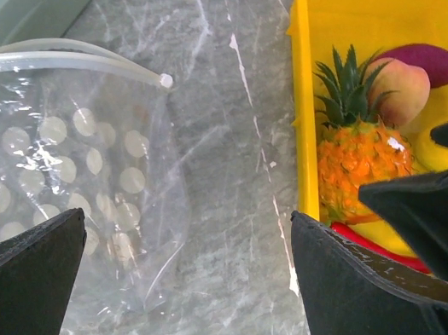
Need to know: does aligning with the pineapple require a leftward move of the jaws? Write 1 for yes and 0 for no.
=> 0
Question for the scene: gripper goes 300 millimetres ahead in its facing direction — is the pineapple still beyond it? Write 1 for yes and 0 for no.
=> 0
